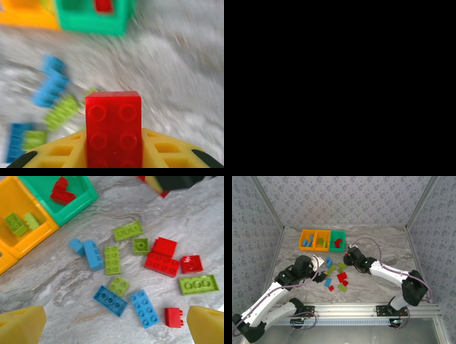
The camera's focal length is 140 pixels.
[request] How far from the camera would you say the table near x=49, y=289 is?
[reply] 0.323m
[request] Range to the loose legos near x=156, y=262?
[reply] 0.286m
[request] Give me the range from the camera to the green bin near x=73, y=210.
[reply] 0.340m
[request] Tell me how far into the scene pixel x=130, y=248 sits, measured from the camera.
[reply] 0.325m
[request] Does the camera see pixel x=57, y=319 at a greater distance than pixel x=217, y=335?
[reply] yes
